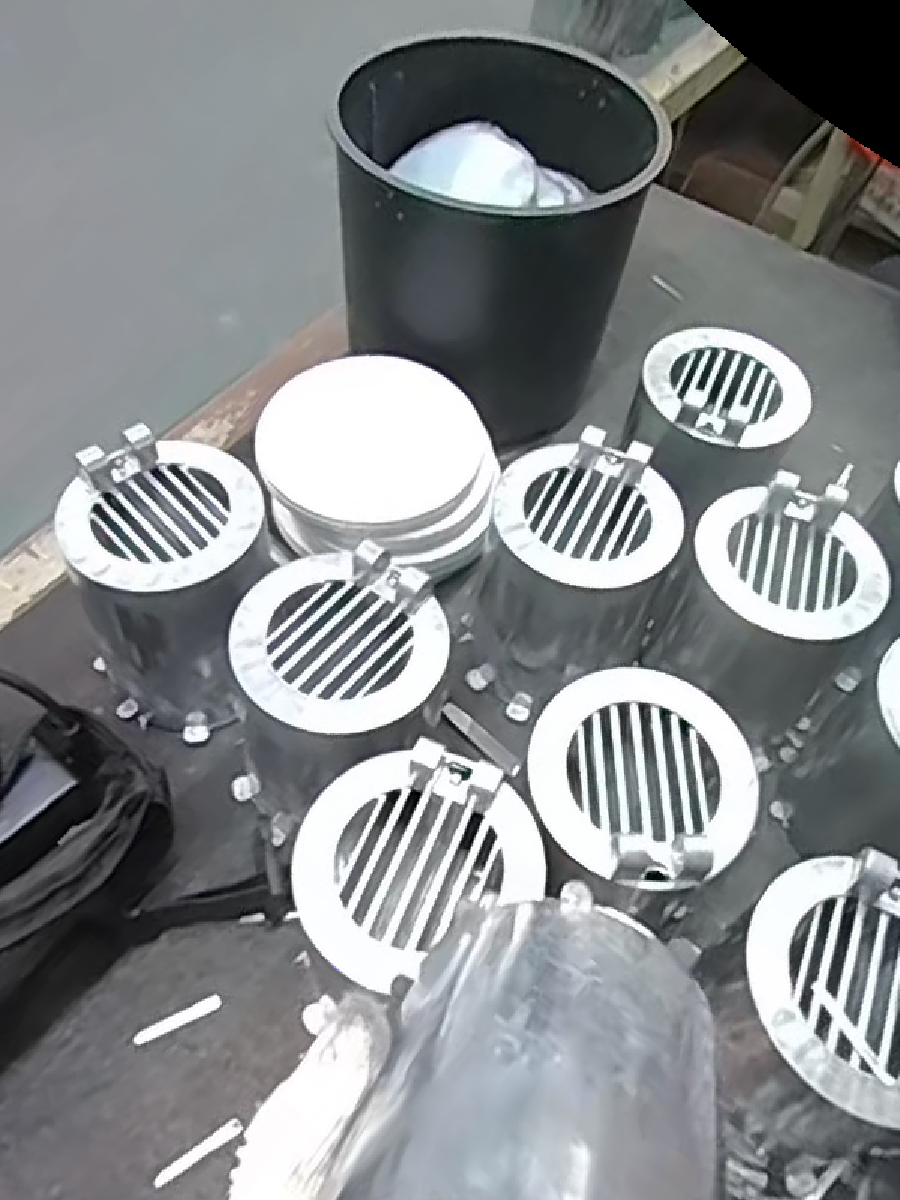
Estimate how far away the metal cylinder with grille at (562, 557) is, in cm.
47.1
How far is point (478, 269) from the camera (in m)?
0.50
